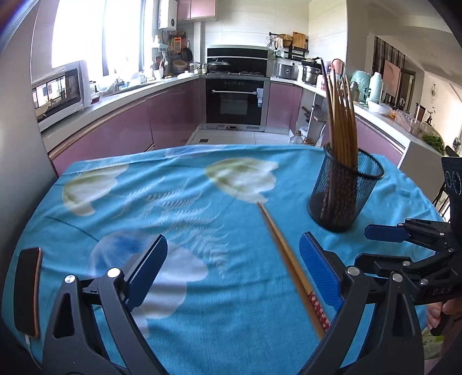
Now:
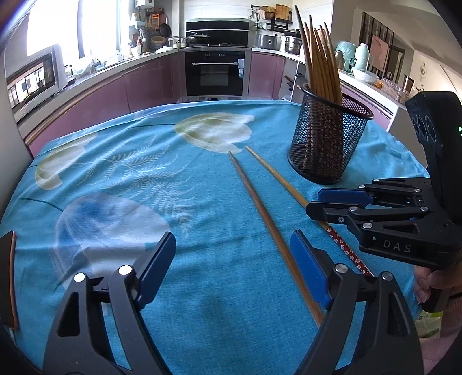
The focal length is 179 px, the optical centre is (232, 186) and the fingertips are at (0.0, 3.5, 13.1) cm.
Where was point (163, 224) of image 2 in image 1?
[202, 266]
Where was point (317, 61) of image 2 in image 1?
[339, 121]
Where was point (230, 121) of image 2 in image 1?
[256, 167]
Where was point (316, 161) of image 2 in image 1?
[332, 213]
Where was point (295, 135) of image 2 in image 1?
[315, 187]
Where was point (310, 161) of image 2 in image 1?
[327, 213]
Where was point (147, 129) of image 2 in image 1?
[179, 169]
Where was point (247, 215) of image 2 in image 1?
[272, 261]
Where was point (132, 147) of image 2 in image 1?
[167, 188]
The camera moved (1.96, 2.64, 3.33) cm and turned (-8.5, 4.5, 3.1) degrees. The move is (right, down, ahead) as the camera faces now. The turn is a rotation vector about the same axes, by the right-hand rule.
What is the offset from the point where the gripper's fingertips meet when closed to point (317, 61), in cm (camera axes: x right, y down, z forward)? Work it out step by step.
In image 1: (339, 121)
Lens distortion: too large to triangulate
Depth ≈ 16.3 cm
Right of the camera ≈ 10.6 cm
Down from the camera ≈ -15.7 cm
Offset = (right, down, depth) - fingertips = (10.6, -15.7, 16.3) - (0.0, 3.5, 13.1) = (10.6, -19.2, 3.2) cm
Would the fingertips close on that exact spot? no
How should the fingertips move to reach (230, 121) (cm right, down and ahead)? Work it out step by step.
In image 1: (256, 167)
Lens distortion: too large to triangulate
Depth ≈ 28.7 cm
Right of the camera ≈ -0.4 cm
Down from the camera ≈ -11.1 cm
Offset = (right, down, depth) - fingertips = (-0.4, -11.1, 28.7) - (0.0, 3.5, 13.1) = (-0.4, -14.6, 15.6) cm
Would the fingertips close on that exact spot? no
